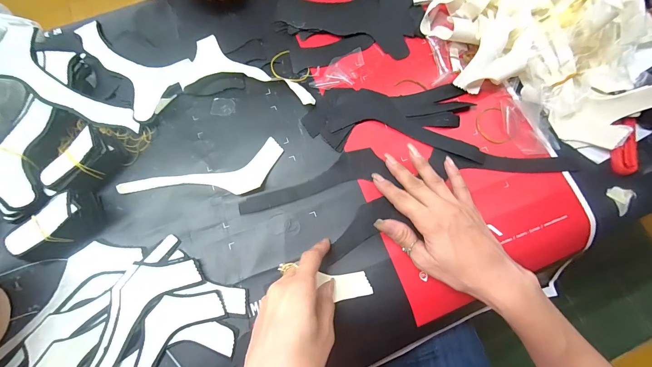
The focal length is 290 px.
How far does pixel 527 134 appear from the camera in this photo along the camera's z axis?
0.341 m

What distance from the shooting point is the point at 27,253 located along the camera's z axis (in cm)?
28.6

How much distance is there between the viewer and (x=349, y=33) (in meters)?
0.380

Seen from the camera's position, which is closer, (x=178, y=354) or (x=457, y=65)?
(x=178, y=354)

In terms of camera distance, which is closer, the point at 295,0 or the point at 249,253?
the point at 249,253

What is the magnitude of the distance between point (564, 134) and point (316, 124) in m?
0.296

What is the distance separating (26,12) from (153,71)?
78.87 inches

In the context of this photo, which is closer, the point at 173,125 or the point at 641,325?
the point at 173,125

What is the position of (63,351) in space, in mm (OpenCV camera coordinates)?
(-254, 162, 277)

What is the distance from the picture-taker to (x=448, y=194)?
0.968 ft

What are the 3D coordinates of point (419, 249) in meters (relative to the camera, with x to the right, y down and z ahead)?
(0.092, 0.065, 0.281)

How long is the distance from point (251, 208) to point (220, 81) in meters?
0.170

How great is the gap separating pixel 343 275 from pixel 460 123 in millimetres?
231

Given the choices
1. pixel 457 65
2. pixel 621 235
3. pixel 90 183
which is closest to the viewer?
pixel 90 183

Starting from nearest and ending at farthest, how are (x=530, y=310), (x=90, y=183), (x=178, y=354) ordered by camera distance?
(x=530, y=310) < (x=178, y=354) < (x=90, y=183)

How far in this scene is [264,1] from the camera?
1.311ft

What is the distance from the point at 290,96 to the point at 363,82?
9.5cm

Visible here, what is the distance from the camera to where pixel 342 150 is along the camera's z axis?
13.41 inches

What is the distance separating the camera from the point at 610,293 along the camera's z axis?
1.011 meters

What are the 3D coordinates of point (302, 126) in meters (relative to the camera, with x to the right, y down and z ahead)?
(-0.028, -0.069, 0.348)

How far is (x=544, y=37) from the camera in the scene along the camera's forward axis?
1.152 ft

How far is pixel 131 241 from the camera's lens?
1.029ft

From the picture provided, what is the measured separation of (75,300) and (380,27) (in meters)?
0.475
